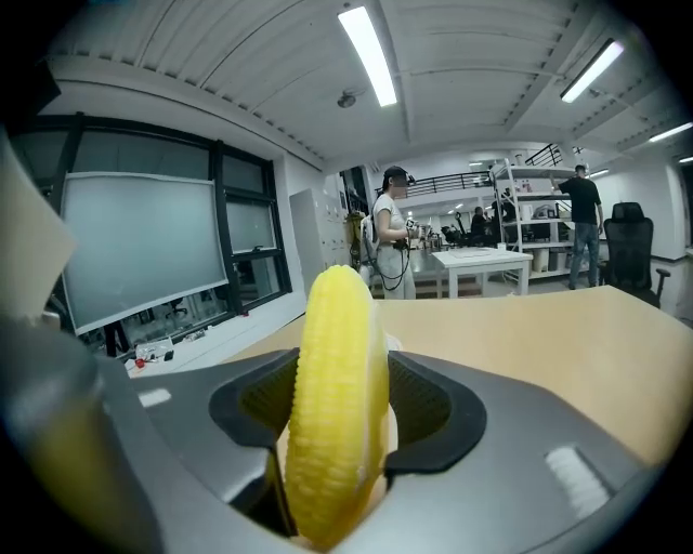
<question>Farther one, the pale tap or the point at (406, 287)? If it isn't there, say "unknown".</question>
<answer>unknown</answer>
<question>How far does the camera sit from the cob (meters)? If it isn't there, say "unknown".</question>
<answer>~0.07 m.</answer>
